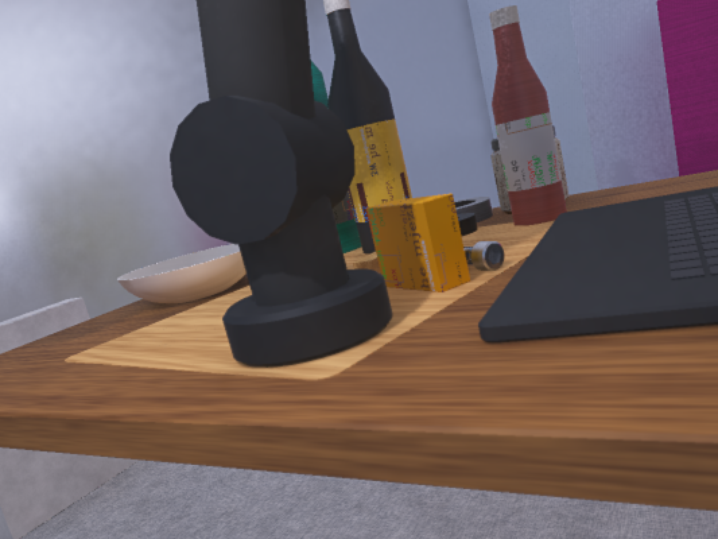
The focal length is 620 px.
For this image, is the point at 196,280 less than 40 cm away from the camera?
[A] No
[B] Yes
A
For this image, is the point at 350,449 less than 54 cm away from the camera?
[A] No
[B] Yes
B
For this image, is the box at 419,243 less than 100 cm away from the camera?
[A] No
[B] Yes
B
For this image, is the point at 596,89 less than 400 cm away from the camera?
[A] Yes
[B] No
A
For this image, is the bottle at 364,121 less than 200 cm away from the camera?
[A] Yes
[B] No
A
